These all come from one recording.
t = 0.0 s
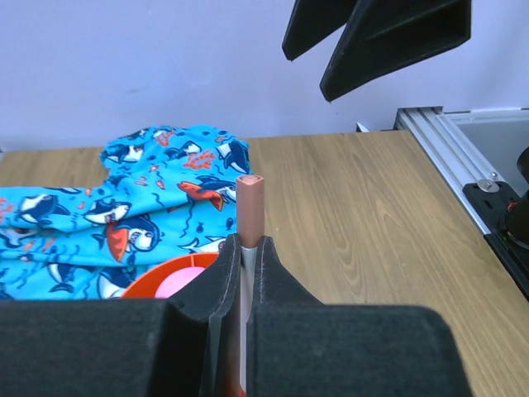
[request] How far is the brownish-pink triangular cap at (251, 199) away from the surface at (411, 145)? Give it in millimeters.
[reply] 506 millimeters
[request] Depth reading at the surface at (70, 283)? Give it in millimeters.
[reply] 367 millimeters
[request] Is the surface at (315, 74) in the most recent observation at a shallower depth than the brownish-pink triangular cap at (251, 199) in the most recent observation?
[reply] No
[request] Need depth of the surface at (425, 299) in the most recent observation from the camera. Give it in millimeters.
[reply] 363 millimeters
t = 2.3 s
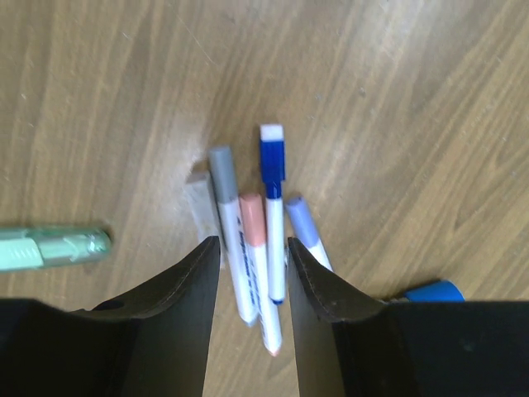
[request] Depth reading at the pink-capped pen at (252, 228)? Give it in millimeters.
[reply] 187 millimeters
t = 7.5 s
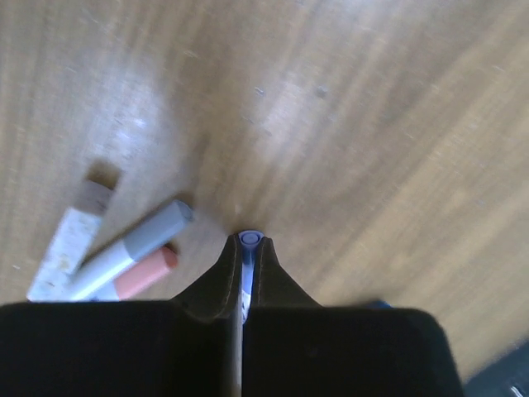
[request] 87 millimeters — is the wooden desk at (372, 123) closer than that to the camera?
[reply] No
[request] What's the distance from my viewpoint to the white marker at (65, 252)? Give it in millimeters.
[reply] 120 millimeters
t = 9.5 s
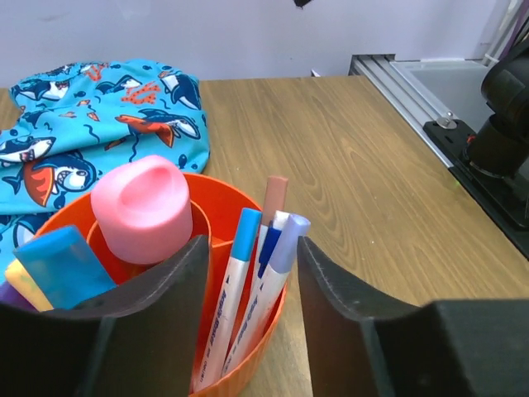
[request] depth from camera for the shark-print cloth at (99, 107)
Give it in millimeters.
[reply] 354 millimeters
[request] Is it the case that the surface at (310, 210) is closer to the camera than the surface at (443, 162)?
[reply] Yes
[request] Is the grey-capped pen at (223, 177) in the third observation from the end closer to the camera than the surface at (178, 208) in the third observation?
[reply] No
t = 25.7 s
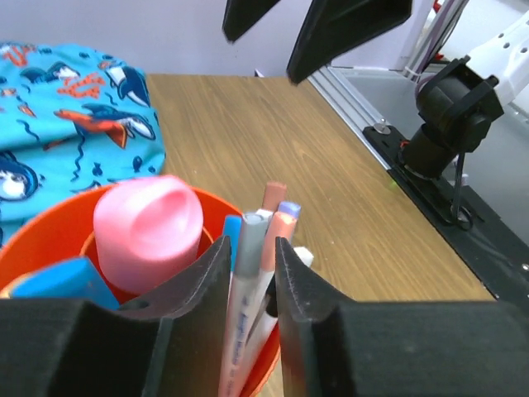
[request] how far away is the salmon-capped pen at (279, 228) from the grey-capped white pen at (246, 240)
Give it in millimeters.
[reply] 18 millimeters
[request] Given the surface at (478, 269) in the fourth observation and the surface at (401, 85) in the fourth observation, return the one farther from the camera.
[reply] The surface at (401, 85) in the fourth observation
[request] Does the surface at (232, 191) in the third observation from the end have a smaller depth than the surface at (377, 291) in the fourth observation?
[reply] No
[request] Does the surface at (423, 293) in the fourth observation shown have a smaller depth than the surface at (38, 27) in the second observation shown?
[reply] No
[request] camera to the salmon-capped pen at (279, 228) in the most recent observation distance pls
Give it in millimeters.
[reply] 166 millimeters
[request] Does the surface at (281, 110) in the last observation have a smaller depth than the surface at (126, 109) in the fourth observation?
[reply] No
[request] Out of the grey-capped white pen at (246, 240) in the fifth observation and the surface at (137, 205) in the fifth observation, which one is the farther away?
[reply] The grey-capped white pen at (246, 240) in the fifth observation
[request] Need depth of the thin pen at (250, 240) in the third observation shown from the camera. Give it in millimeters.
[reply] 138 millimeters
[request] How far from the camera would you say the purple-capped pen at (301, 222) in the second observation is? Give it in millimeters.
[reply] 189 millimeters
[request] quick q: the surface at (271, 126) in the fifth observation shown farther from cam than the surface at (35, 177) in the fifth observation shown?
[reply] Yes
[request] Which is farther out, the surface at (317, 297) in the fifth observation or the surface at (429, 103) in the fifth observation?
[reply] The surface at (429, 103) in the fifth observation
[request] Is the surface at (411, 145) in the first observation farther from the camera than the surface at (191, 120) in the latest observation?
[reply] Yes
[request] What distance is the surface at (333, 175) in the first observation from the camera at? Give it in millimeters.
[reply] 506 millimeters
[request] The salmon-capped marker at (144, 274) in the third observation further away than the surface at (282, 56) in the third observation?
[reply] Yes
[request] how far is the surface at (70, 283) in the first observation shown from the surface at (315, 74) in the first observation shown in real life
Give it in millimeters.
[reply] 485 millimeters
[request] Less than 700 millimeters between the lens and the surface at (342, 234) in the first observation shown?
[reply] Yes
